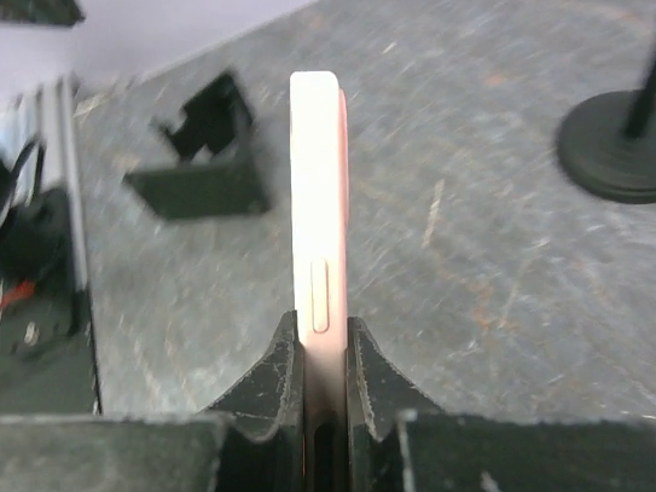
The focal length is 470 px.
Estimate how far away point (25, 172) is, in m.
0.54
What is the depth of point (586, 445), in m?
0.03
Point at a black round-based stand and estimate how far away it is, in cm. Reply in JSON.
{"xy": [648, 169], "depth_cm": 35.8}
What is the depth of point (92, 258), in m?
0.46
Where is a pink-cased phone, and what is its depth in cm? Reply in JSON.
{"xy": [318, 103], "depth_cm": 10.9}
